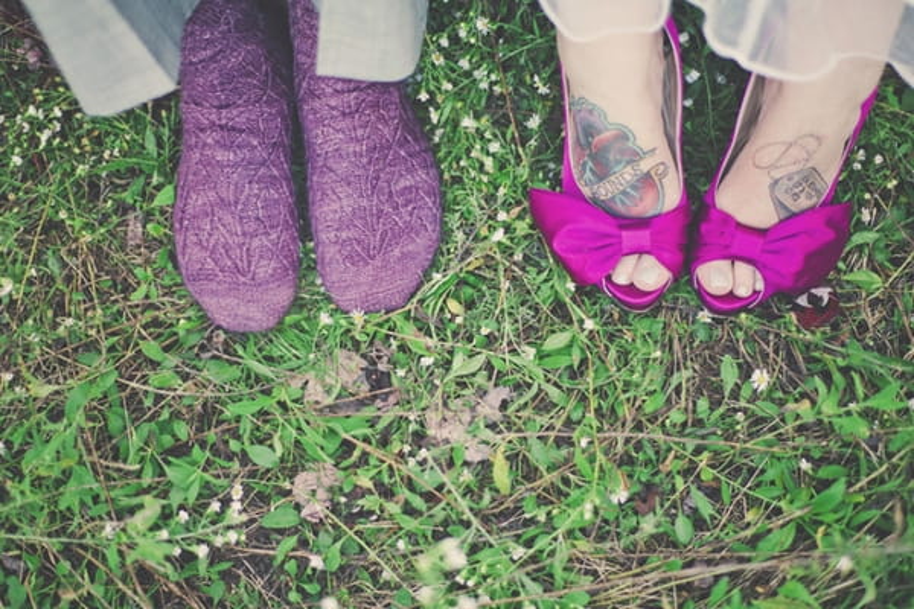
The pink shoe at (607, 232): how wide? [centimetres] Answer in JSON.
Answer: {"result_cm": 11.6}
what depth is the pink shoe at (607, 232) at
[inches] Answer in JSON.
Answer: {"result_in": 30.1}
